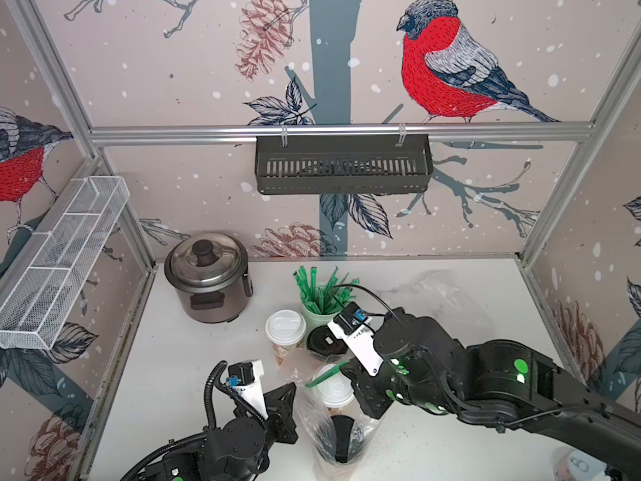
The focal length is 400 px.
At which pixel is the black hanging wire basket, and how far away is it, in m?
(287, 164), 0.961 m
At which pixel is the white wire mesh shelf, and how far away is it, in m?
(26, 310), 0.719 m
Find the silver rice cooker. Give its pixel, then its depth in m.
(211, 281), 0.945 m
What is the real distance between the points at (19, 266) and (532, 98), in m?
1.133
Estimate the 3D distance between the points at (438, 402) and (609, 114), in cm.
87.0
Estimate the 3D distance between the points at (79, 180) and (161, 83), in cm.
28.8
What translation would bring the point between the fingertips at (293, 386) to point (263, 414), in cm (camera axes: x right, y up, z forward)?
-4.2, -2.2, -8.7
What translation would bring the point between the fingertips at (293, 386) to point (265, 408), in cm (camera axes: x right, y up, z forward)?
-3.8, -0.9, -10.0
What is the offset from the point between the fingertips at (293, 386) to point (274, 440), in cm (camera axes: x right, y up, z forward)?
-2.4, -6.0, -9.5
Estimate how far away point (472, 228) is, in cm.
120.1
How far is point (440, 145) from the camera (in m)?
1.009
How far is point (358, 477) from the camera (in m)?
0.825
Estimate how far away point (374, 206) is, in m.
1.153
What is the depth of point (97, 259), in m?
0.815
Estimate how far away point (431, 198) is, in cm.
112.6
